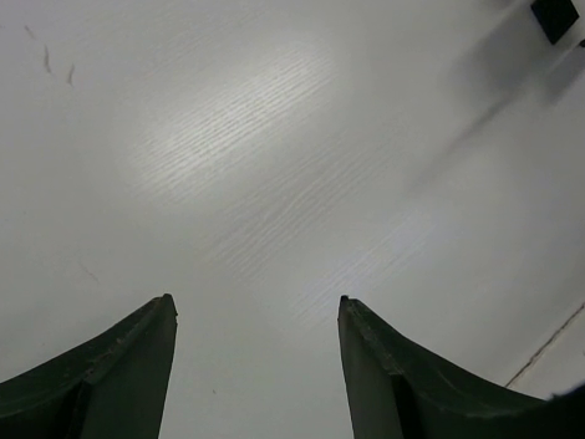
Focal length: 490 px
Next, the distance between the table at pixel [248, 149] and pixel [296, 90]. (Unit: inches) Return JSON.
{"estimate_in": 2.6}
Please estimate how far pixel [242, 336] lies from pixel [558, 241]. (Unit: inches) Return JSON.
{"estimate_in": 14.2}
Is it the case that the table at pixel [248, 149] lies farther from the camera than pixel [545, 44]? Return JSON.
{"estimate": false}
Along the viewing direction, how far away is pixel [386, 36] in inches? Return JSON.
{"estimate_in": 17.4}
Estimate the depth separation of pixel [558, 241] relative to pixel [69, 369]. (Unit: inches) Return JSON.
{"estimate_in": 17.4}
